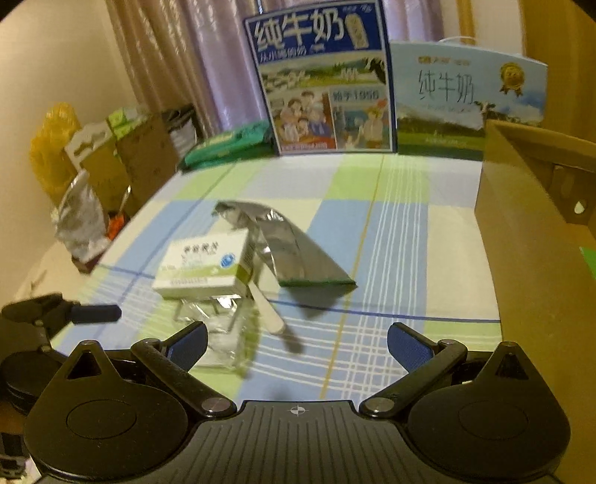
A straight line from the surface at (x=373, y=42) to the surface at (x=278, y=444) would be 46.5 cm long.
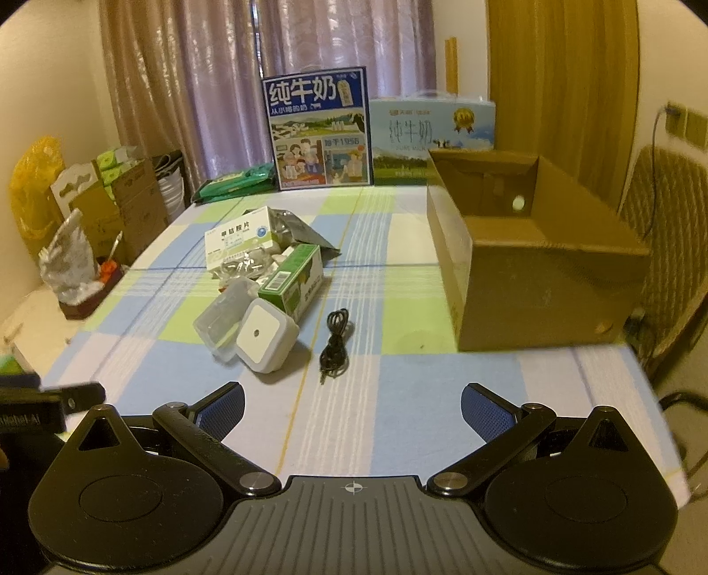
A straight line from the surface at (x=415, y=110) to the surface at (x=440, y=49) would be 84.1 cm long.
